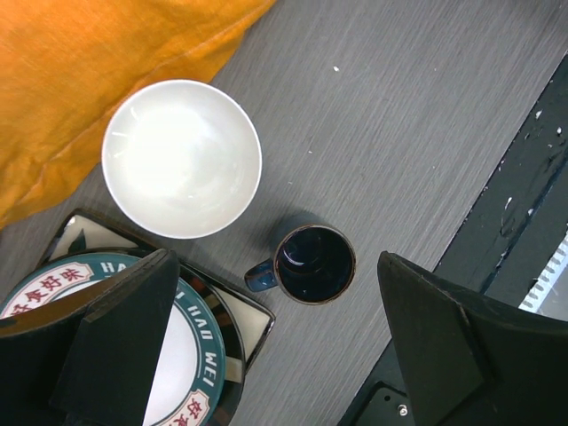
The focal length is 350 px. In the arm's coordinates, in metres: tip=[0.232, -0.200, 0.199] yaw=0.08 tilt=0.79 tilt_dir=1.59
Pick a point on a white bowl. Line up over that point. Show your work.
White bowl: at (182, 158)
Spot straight below the gripper: (266, 215)
Offset right in the image ≈ -0.074 m
Offset up in the image ≈ 0.053 m
Image right, in the arm's axes = (cos(yaw), sin(yaw)) = (cos(0.08), sin(0.08)) = (0.997, 0.080)
Image up, in the arm's axes = (-sin(yaw), cos(yaw)) = (-0.080, 0.997)
Move = offset right × image right + offset up × image up = -0.074 × (0.997, 0.080) + 0.053 × (-0.080, 0.997) = (-0.078, 0.047) m
New position = tip + move = (0.232, -0.200) + (-0.078, 0.047) = (0.154, -0.153) m
Distance to move = √((-0.078)² + 0.047²) = 0.091 m
Already lined up (within 0.02 m)? 0.091 ≥ 0.02, so no
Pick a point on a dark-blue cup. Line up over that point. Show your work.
Dark-blue cup: at (313, 264)
Spot straight below the gripper: (266, 215)
Offset right in the image ≈ 0.043 m
Offset up in the image ≈ -0.043 m
Image right, in the arm's axes = (cos(yaw), sin(yaw)) = (cos(0.08), sin(0.08)) = (0.997, 0.080)
Image up, in the arm's axes = (-sin(yaw), cos(yaw)) = (-0.080, 0.997)
Move = offset right × image right + offset up × image up = 0.043 × (0.997, 0.080) + (-0.043) × (-0.080, 0.997) = (0.046, -0.039) m
New position = tip + move = (0.232, -0.200) + (0.046, -0.039) = (0.278, -0.239) m
Distance to move = √(0.046² + (-0.039)²) = 0.060 m
Already lined up (within 0.02 m)? 0.060 ≥ 0.02, so no
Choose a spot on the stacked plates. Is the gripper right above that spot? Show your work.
Stacked plates: at (191, 355)
Spot straight below the gripper: (266, 215)
Offset right in the image ≈ -0.069 m
Offset up in the image ≈ -0.125 m
Image right, in the arm's axes = (cos(yaw), sin(yaw)) = (cos(0.08), sin(0.08)) = (0.997, 0.080)
Image up, in the arm's axes = (-sin(yaw), cos(yaw)) = (-0.080, 0.997)
Move = offset right × image right + offset up × image up = -0.069 × (0.997, 0.080) + (-0.125) × (-0.080, 0.997) = (-0.059, -0.130) m
New position = tip + move = (0.232, -0.200) + (-0.059, -0.130) = (0.173, -0.330) m
Distance to move = √((-0.059)² + (-0.130)²) = 0.143 m
Lined up (within 0.02 m)? 0.143 ≥ 0.02, so no
